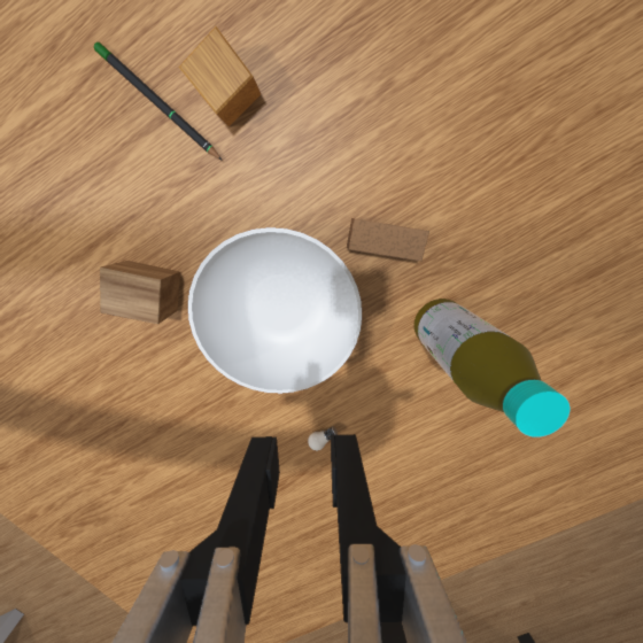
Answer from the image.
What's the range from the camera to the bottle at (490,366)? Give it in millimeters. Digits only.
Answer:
202
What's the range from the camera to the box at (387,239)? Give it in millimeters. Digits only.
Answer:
274
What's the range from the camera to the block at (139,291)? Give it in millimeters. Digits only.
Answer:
267
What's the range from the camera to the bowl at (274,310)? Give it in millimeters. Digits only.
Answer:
313
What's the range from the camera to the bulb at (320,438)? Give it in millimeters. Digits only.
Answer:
350
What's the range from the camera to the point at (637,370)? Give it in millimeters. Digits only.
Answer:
346
